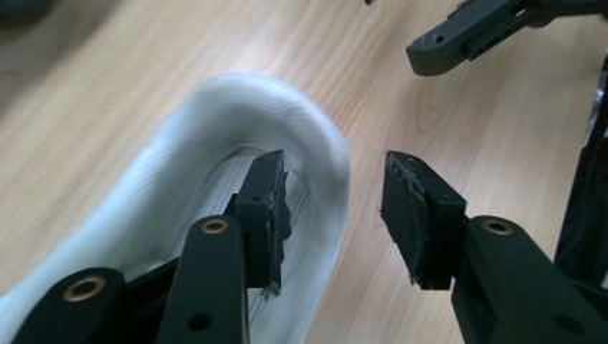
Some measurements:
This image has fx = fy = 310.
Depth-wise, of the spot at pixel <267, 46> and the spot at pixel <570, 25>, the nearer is the spot at pixel <267, 46>.
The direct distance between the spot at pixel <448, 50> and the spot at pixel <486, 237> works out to 8 cm.
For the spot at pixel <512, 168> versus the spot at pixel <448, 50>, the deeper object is the spot at pixel <512, 168>.
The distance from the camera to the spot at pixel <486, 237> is 7 cm.
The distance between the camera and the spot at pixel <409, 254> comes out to 9 cm.
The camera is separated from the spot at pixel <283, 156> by 11 cm.
